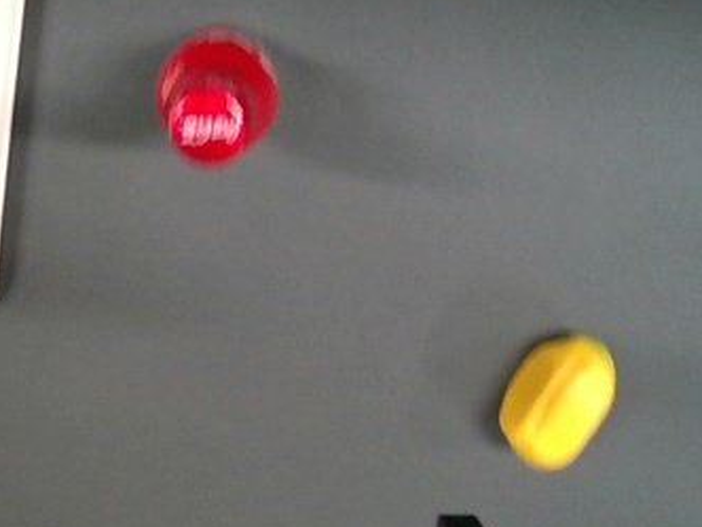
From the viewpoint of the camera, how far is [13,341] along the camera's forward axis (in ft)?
1.532

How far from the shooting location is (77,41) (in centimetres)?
41.9

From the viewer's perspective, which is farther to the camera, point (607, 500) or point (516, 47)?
point (607, 500)

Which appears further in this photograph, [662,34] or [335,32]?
[662,34]

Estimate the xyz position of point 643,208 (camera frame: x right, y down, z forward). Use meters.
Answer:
(0.168, -0.032, 0.499)

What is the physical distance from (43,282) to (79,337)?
0.040 meters

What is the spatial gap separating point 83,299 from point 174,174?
93 mm

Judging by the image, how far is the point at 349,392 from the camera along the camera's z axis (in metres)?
0.510

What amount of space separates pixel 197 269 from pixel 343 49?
0.489ft

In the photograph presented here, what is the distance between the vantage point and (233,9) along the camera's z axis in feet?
1.401

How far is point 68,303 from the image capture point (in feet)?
1.525

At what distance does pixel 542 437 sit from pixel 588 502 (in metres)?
0.105

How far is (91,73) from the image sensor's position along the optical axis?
1.397ft

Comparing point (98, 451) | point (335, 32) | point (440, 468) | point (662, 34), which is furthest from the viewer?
point (440, 468)

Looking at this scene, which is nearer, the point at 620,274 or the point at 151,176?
the point at 151,176

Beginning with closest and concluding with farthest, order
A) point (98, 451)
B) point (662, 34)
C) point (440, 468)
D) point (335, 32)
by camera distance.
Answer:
1. point (335, 32)
2. point (662, 34)
3. point (98, 451)
4. point (440, 468)

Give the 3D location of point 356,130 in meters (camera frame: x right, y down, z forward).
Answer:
(0.002, -0.075, 0.458)

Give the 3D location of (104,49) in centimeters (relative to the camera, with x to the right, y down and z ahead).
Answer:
(-13.2, -11.5, 42.3)

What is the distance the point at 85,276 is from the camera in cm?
46.1

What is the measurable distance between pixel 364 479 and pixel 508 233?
181mm

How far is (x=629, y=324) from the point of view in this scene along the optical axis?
0.523 m

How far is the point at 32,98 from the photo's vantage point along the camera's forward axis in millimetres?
425

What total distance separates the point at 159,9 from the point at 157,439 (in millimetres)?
259
